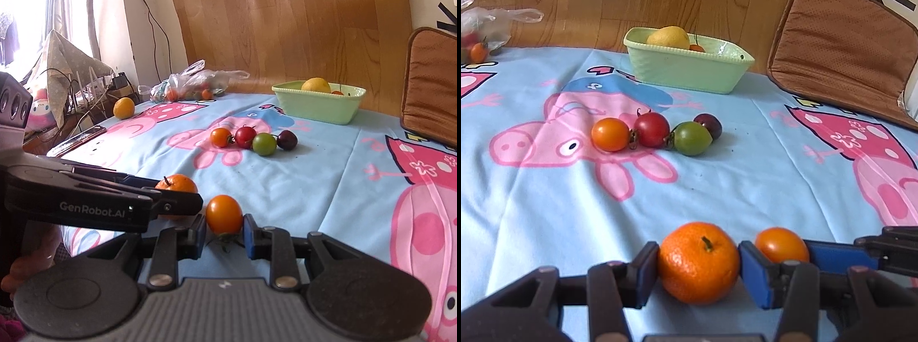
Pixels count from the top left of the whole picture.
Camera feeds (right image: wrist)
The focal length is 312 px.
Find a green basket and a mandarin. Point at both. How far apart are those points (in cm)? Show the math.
Green basket: pixel (683, 67), depth ≈ 36.9 cm
Mandarin: pixel (699, 262), depth ≈ 13.5 cm
Offset in the image plane ≈ 17.6 cm
Depth offset = 36.9 − 13.5 = 23.4 cm
Distance = √(offset in the image plane² + depth offset²) = √(17.6² + 23.4²) = 29.3 cm
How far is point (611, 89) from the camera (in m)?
0.34
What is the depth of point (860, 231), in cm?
23.2
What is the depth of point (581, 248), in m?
0.17
